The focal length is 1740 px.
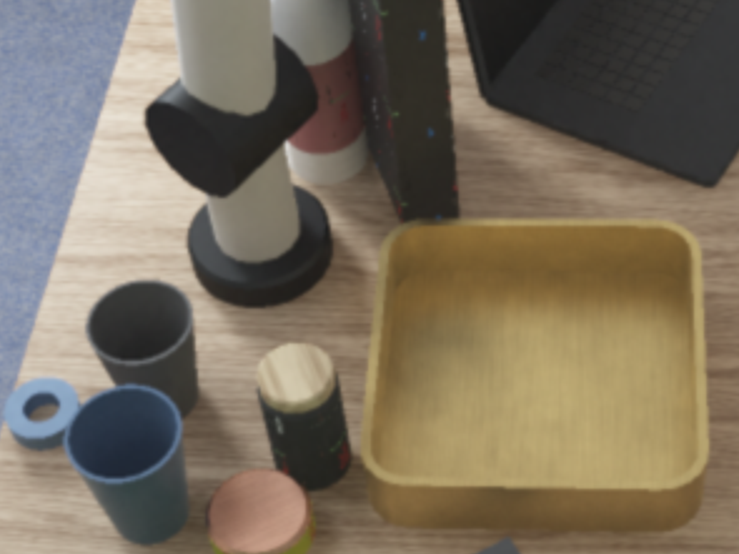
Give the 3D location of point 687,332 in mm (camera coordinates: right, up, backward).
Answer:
(272, -47, -1485)

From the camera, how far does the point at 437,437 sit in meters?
1.438

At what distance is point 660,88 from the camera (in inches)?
65.37

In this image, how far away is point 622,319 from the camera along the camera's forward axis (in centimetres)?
150.0

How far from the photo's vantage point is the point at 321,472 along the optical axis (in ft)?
4.573

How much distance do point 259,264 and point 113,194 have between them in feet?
0.647

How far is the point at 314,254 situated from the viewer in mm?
1536

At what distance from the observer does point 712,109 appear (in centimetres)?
163.7

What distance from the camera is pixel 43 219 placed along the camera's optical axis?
9.433 feet

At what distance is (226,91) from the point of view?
1372 millimetres

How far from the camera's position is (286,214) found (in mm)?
1515

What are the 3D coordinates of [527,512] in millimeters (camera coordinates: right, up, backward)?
(124, -185, -1356)

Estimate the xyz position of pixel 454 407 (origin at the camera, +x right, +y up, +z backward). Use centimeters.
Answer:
(7.1, -10.9, -145.6)
